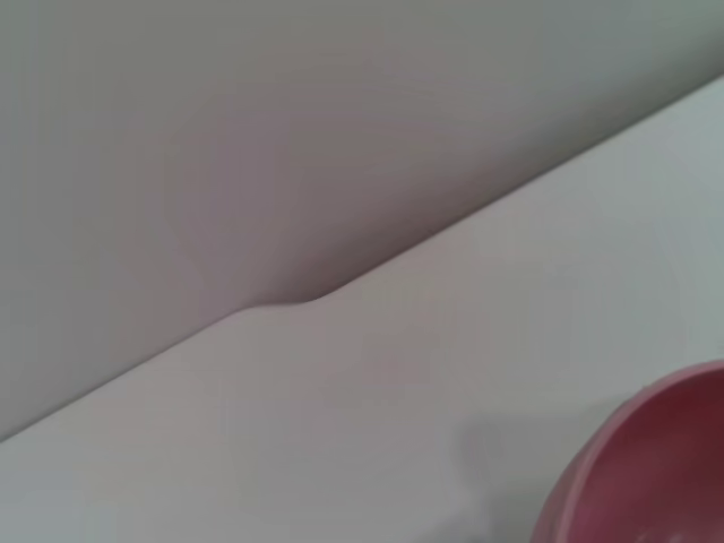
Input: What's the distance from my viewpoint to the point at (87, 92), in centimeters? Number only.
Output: 29.0
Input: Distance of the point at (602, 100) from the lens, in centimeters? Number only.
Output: 41.2
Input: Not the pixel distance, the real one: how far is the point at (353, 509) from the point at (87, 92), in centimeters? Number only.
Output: 22.5
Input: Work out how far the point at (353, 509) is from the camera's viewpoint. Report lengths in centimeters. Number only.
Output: 33.7
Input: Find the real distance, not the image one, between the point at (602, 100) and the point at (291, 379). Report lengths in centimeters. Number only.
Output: 24.6
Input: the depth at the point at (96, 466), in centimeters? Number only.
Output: 40.2
